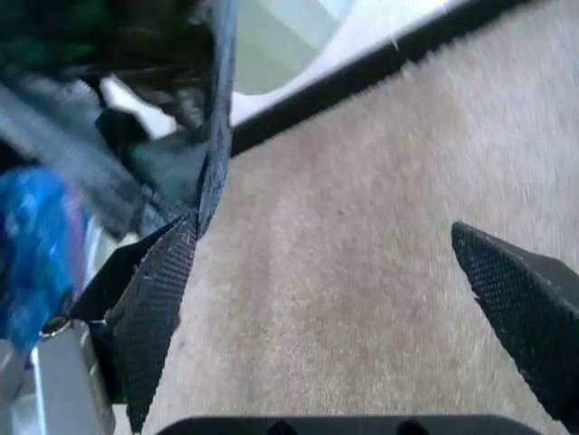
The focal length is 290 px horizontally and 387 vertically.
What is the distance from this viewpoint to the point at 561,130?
0.33 metres

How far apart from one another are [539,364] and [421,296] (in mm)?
263

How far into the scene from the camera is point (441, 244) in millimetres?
340

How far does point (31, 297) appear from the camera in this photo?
0.48m

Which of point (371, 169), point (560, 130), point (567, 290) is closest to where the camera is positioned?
point (567, 290)

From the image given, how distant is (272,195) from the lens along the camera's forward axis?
20.93 inches

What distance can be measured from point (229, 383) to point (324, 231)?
20.6 centimetres

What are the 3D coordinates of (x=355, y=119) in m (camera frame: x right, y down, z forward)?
(0.119, -0.130, 0.508)

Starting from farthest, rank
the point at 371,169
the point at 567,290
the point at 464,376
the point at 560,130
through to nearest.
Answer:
the point at 371,169 → the point at 560,130 → the point at 464,376 → the point at 567,290

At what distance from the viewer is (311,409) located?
1.068ft

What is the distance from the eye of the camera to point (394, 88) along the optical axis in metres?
0.49

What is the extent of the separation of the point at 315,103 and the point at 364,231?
243 mm

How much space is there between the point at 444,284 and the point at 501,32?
1.077 ft

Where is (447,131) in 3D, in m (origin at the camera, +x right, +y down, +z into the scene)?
(0.226, -0.092, 0.408)

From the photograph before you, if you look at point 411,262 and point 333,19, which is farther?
point 333,19

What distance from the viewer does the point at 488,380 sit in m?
0.26

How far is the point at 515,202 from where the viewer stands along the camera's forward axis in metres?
0.32

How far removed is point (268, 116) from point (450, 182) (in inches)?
13.65

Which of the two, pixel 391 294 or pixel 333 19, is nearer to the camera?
pixel 391 294

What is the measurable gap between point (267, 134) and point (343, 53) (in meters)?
0.19

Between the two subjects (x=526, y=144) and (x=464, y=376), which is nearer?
(x=464, y=376)

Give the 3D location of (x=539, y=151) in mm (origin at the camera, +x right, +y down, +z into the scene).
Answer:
(292, -58, 334)

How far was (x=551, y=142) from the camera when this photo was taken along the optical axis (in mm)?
332
